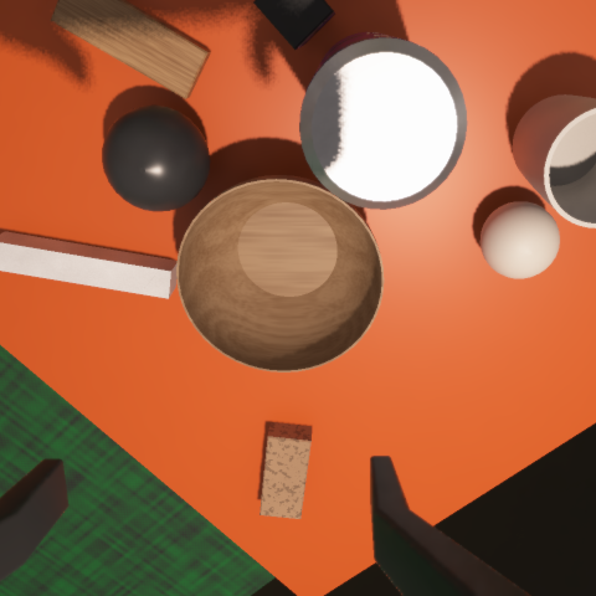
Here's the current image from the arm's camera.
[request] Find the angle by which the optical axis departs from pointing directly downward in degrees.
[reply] 23
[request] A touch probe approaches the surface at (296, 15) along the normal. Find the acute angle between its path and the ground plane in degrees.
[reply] 90
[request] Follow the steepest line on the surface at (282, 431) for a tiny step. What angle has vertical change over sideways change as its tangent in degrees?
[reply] 89
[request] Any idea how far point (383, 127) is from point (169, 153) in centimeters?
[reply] 13
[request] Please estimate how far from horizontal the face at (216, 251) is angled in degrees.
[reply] 51
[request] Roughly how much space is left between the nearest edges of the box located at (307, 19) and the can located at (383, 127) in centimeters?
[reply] 1
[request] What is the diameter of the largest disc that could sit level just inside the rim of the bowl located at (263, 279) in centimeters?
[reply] 10
